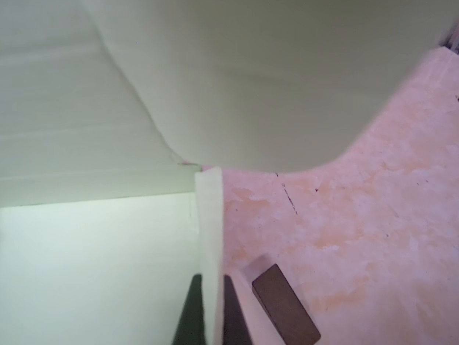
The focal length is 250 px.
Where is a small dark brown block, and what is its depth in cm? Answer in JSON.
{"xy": [284, 309], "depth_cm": 21.9}
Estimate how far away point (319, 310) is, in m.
0.227
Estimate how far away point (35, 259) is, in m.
0.115
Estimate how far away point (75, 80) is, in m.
0.045
